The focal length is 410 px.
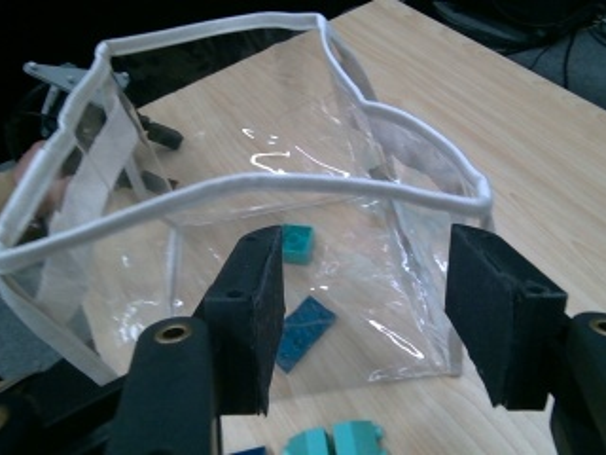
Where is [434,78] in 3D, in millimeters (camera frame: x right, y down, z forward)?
(177, -200, 541)

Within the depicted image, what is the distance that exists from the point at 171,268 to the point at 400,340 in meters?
0.232

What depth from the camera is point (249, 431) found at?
32.1 centimetres

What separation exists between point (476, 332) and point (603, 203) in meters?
0.407

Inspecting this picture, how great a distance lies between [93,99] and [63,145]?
0.197 feet

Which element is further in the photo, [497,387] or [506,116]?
[506,116]

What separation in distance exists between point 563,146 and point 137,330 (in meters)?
0.482

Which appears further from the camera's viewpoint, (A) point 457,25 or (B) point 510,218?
(A) point 457,25

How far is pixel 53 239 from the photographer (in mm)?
186

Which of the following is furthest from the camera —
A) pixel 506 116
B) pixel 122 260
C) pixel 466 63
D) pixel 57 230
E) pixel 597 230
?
pixel 466 63

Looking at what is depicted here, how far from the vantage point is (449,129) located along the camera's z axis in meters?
0.480

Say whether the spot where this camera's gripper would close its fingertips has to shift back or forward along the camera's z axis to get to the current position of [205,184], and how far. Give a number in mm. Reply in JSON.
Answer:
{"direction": "forward", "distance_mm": 84}

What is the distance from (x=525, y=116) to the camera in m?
0.475

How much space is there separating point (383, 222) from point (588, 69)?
5.097 feet

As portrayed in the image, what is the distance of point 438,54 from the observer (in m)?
0.571

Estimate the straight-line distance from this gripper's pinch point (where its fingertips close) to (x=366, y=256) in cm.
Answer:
28.8

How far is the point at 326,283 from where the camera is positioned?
0.386 metres

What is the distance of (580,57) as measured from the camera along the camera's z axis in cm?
150.4

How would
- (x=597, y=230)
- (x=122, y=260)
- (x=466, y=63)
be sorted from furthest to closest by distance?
(x=466, y=63)
(x=122, y=260)
(x=597, y=230)

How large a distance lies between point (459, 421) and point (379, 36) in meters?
0.539

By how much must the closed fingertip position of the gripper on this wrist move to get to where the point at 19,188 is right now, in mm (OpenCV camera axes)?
(-156, -26, 101)

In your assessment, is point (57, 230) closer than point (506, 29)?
Yes

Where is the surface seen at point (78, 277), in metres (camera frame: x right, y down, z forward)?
(-0.122, 0.028, 0.234)

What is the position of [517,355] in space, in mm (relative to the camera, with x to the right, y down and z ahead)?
(38, 23, 70)

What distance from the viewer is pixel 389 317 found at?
0.356m

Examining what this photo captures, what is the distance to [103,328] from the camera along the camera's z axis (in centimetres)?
39.5

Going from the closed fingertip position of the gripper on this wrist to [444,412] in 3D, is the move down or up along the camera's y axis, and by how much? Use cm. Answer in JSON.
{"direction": "down", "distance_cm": 13.5}
